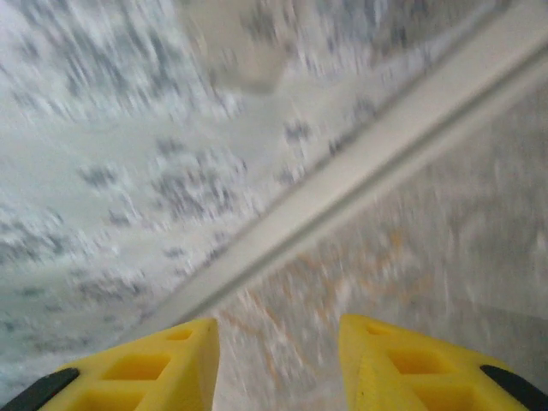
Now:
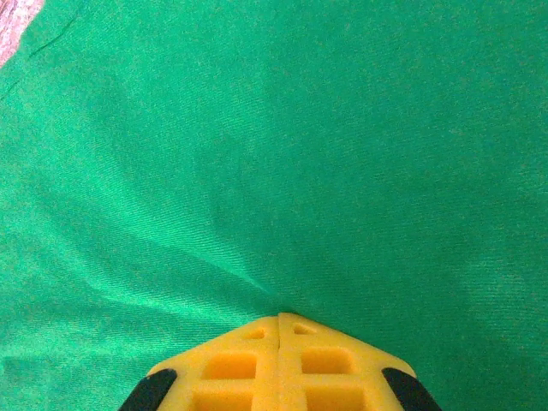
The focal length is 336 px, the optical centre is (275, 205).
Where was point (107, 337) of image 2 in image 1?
out of view
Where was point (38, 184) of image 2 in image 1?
out of view
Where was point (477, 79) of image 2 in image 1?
out of view
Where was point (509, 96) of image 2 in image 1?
out of view
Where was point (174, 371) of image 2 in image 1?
on the gripper
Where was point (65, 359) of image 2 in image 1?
out of view
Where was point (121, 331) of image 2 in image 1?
out of view
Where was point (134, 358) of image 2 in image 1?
out of view
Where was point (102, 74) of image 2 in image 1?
out of view
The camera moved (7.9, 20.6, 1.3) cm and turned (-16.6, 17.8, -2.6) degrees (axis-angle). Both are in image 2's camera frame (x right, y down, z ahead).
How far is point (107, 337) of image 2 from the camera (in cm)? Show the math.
In image 1: out of view, so can't triangulate
Depth by eye ≈ 13.0 cm
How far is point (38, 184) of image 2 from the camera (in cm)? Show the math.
In image 1: out of view, so can't triangulate
Depth by eye ≈ 14.6 cm
